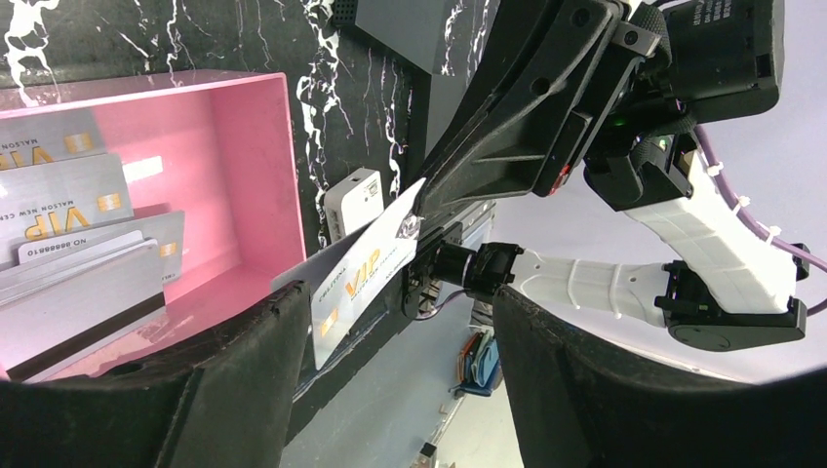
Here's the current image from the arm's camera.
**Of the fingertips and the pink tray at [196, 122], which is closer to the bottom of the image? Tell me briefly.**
The fingertips are nearer the bottom of the image than the pink tray at [196, 122].

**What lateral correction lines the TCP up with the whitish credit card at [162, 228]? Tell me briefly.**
Should be 14.7 centimetres left.

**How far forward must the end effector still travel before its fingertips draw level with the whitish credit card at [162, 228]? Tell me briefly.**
Around 8.7 centimetres to go.

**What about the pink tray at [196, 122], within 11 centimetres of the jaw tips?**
no

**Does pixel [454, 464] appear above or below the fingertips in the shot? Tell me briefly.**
In the shot, pixel [454, 464] is below the fingertips.

